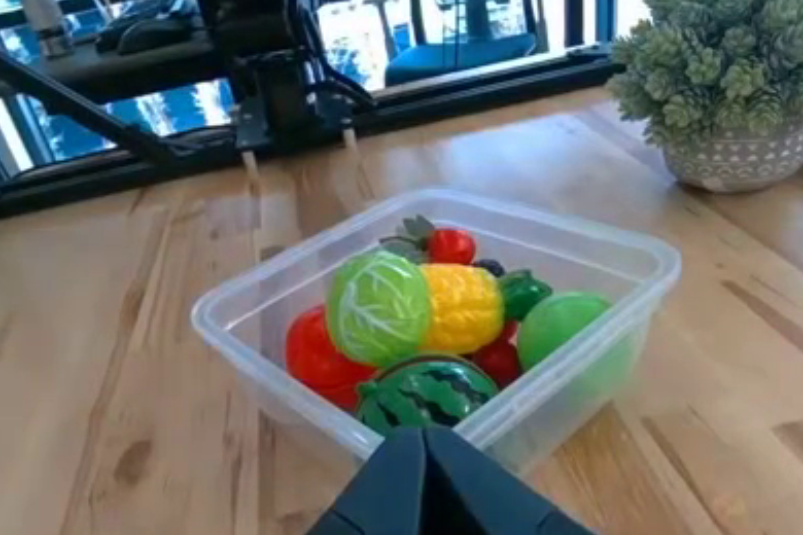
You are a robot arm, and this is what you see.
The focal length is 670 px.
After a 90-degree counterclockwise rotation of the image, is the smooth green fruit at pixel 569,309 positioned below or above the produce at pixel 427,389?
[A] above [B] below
A
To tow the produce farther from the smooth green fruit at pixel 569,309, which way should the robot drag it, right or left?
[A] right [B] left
B
